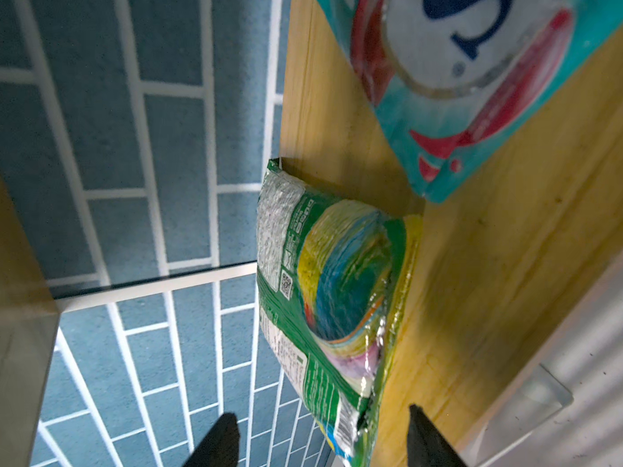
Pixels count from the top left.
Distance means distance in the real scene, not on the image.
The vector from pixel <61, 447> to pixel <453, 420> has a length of 40 centimetres.
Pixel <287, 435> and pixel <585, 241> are 57 centimetres apart.
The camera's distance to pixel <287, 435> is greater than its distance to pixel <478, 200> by 43 centimetres.
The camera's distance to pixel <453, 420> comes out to 11 centimetres.
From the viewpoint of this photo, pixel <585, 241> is 7 centimetres away.
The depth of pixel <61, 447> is 30 centimetres.
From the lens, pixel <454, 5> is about 7 centimetres away.
